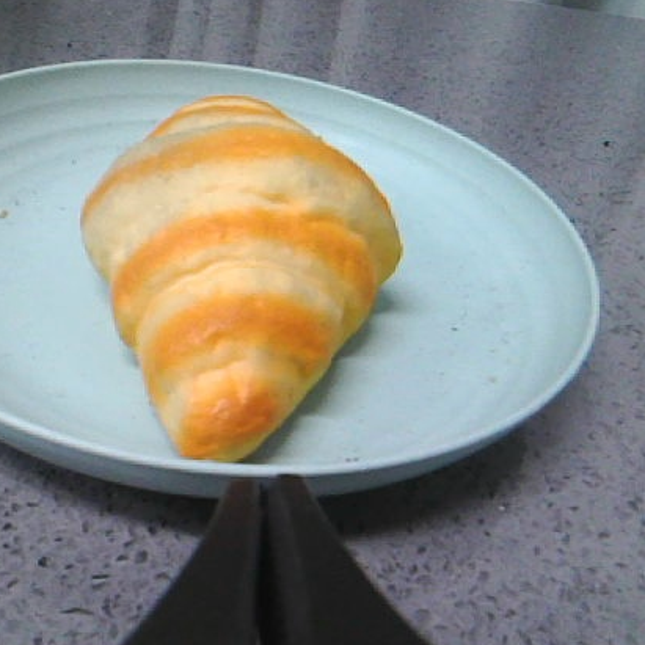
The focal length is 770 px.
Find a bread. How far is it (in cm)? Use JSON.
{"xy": [242, 242], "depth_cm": 17.7}
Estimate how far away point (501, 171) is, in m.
0.260
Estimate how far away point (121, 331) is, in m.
0.187
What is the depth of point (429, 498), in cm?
17.6
